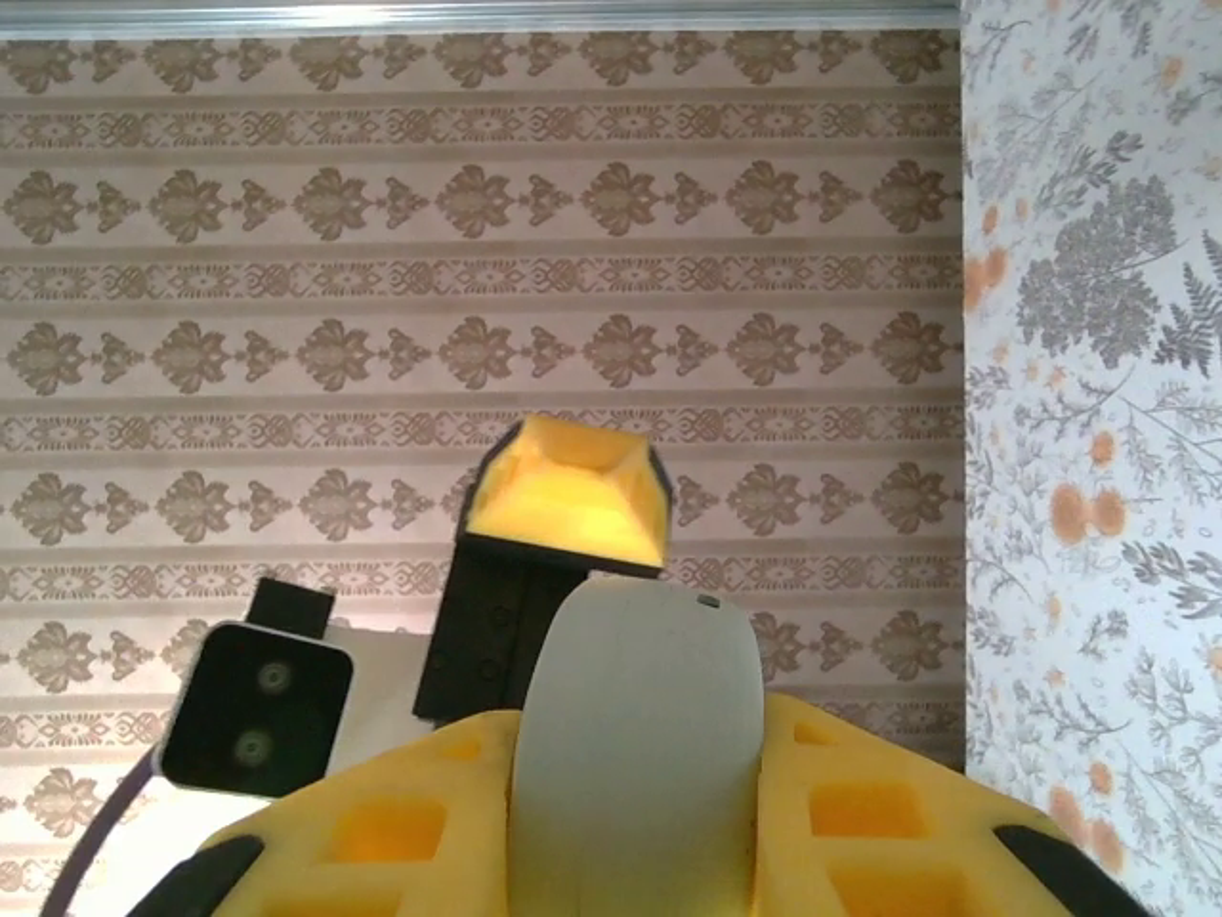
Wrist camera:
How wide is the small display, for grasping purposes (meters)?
Approx. 0.039 m.

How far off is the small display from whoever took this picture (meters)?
Approx. 0.195 m.

